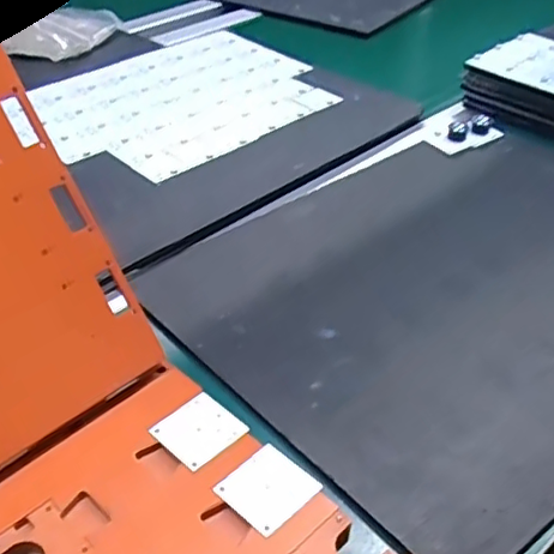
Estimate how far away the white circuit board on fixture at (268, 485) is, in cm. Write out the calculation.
Edge pixels: (238, 514), (295, 463)
Real size ≈ 4.5 cm
Apparent size = √((295 − 238)² + (514 − 463)²) = 76 px
Focal length ≈ 690 px
Depth = focal length × real size / apparent size = 690 × 4.5 / 76 = 40.9 cm
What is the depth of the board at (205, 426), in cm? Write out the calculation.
Edge pixels: (170, 453), (227, 410)
Real size ≈ 4.6 cm
Apparent size = √((227 − 170)² + (453 − 410)²) = 71 px
Depth = focal length × real size / apparent size = 690 × 4.6 / 71 = 44.7 cm
